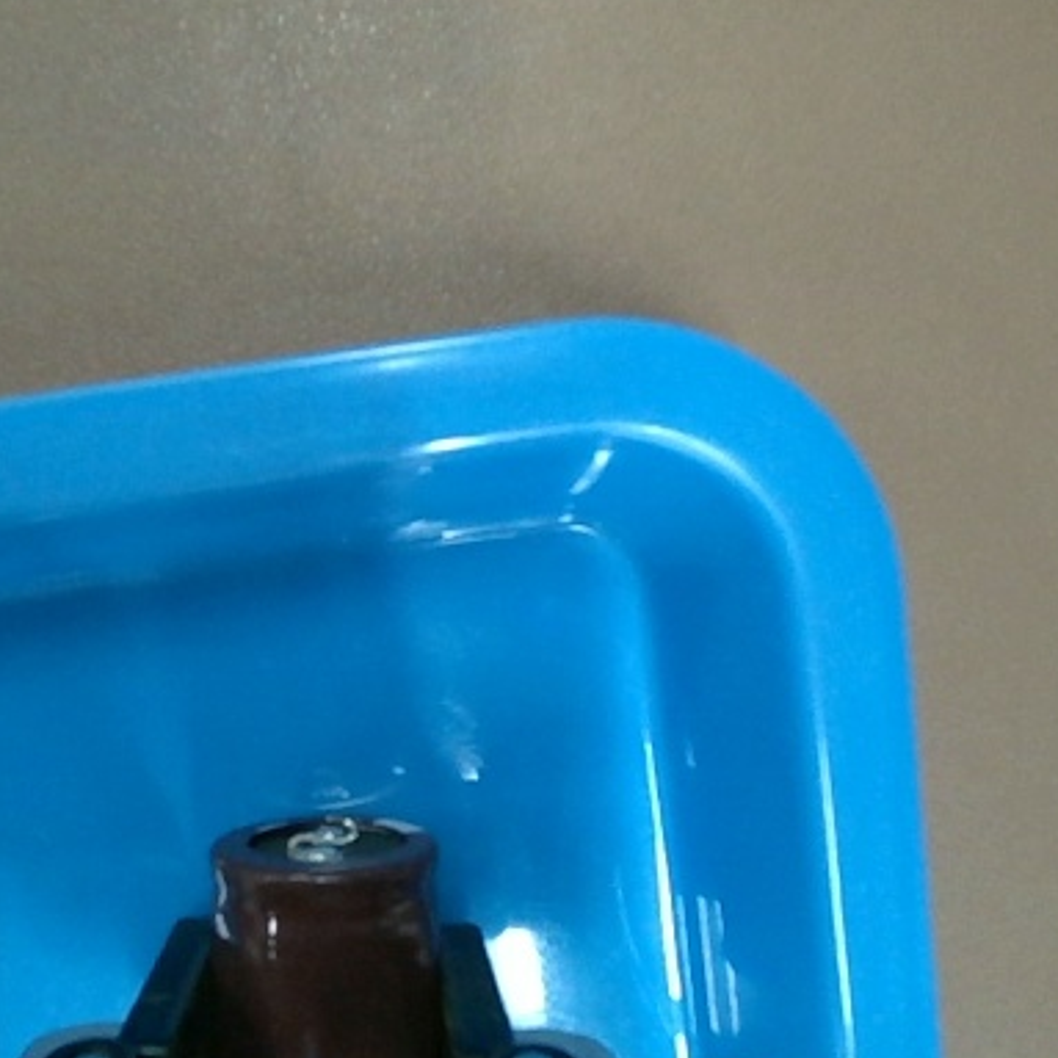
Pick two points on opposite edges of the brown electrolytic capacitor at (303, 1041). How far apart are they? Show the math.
True size ≈ 3.0 cm
Edges: (214, 1041), (448, 1041)
Size in pixels = 448 - 214 = 234 px
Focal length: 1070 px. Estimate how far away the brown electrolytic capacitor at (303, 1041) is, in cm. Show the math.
Depth = focal length * true size / size in pixels = 1070 * 3.0 / 234 = 13.7 cm
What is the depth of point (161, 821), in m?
0.155
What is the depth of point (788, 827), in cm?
13.8
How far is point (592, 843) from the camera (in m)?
0.159
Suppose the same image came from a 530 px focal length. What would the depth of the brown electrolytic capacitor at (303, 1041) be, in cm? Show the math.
Depth = focal length * true size / size in pixels = 530 * 3.0 / 234 = 6.8 cm
